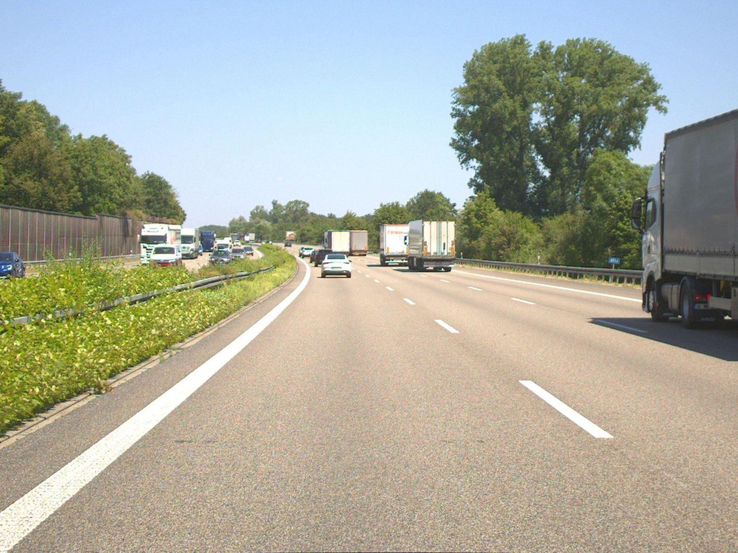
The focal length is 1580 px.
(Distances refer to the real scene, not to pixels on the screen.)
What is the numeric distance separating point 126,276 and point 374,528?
2022cm

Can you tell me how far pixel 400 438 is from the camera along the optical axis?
1321cm

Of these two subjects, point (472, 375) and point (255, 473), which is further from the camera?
point (472, 375)

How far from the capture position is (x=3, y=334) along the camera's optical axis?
1829cm

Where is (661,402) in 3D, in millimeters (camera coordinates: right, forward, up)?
(3081, 16630, -1318)

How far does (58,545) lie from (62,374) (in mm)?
7709

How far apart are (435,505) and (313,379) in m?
9.72

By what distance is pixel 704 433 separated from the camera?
13.6 metres

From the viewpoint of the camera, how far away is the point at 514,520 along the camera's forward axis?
29.7 ft

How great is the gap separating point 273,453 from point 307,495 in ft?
7.03

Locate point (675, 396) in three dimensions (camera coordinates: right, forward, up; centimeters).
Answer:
(333, 1713, -130)

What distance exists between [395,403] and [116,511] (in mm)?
7096

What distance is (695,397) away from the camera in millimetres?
17162

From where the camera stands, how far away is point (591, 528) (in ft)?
29.0

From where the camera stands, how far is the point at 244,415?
15109mm

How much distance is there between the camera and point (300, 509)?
370 inches

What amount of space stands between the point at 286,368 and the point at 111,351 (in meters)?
3.11

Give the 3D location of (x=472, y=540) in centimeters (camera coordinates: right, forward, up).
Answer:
(55, 852, -141)

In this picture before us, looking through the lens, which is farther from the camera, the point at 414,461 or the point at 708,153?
the point at 708,153

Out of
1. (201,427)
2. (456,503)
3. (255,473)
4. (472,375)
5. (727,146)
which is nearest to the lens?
(456,503)

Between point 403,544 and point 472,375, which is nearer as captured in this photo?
point 403,544

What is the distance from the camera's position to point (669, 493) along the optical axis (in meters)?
10.1

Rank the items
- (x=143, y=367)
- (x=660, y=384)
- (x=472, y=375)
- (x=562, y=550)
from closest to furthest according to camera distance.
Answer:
(x=562, y=550) < (x=660, y=384) < (x=472, y=375) < (x=143, y=367)
